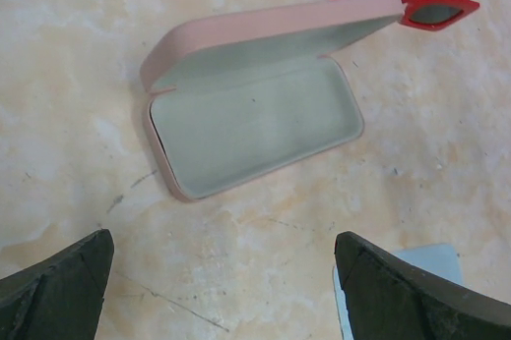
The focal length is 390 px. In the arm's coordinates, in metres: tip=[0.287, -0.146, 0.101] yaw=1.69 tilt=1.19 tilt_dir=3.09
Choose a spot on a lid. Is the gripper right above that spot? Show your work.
Lid: pixel (215, 44)
Going straight down, the gripper lands at: (168, 262)
Offset right in the picture ≈ -0.005 m (measured in the arm's xy plane; from this camera angle, the point appears right of the landing spot)
Offset up in the picture ≈ 0.087 m
Picture right, in the arm's axes = (cos(yaw), sin(yaw)) = (cos(1.69), sin(1.69)) = (-0.119, 0.993)
Picture up, in the arm's axes = (-sin(yaw), cos(yaw)) = (-0.993, -0.119)
Move = offset right * picture right + offset up * picture up = -0.005 * (-0.119, 0.993) + 0.087 * (-0.993, -0.119) = (-0.086, -0.015) m
Target = tip + move = (0.287, -0.146) + (-0.086, -0.015) = (0.201, -0.161) m
Distance to move = sqrt((-0.086)^2 + (-0.015)^2) = 0.087 m
Lined up (within 0.02 m)? 0.087 >= 0.02, so no
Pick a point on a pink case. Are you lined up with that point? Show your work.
Pink case: pixel (336, 24)
Going straight down, the gripper lands at: (168, 262)
Offset right in the picture ≈ 0.064 m
Offset up in the picture ≈ 0.119 m
Picture right, in the arm's axes = (cos(yaw), sin(yaw)) = (cos(1.69), sin(1.69)) = (-0.119, 0.993)
Picture up, in the arm's axes = (-sin(yaw), cos(yaw)) = (-0.993, -0.119)
Move = offset right * picture right + offset up * picture up = 0.064 * (-0.119, 0.993) + 0.119 * (-0.993, -0.119) = (-0.126, 0.049) m
Target = tip + move = (0.287, -0.146) + (-0.126, 0.049) = (0.161, -0.097) m
Distance to move = sqrt((-0.126)^2 + 0.049^2) = 0.135 m
Lined up (within 0.02 m)? 0.135 >= 0.02, so no
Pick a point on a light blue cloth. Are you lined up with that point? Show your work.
Light blue cloth: pixel (438, 259)
Going straight down, the gripper lands at: (168, 262)
Offset right in the picture ≈ 0.232 m
Offset up in the picture ≈ 0.010 m
Picture right, in the arm's axes = (cos(yaw), sin(yaw)) = (cos(1.69), sin(1.69)) = (-0.119, 0.993)
Picture up, in the arm's axes = (-sin(yaw), cos(yaw)) = (-0.993, -0.119)
Move = offset right * picture right + offset up * picture up = 0.232 * (-0.119, 0.993) + 0.010 * (-0.993, -0.119) = (-0.038, 0.229) m
Target = tip + move = (0.287, -0.146) + (-0.038, 0.229) = (0.249, 0.083) m
Distance to move = sqrt((-0.038)^2 + 0.229^2) = 0.232 m
Lined up (within 0.02 m)? 0.232 >= 0.02, so no
